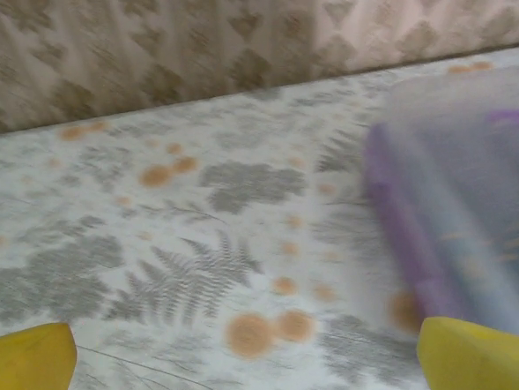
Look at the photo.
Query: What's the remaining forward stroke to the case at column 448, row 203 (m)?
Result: Roughly 0.168 m
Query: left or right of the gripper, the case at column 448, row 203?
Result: Right
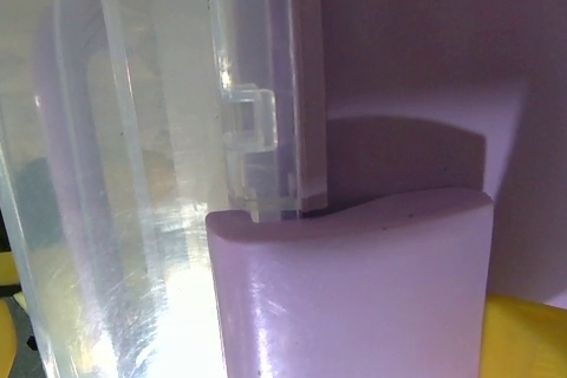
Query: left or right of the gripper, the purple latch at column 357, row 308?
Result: Right
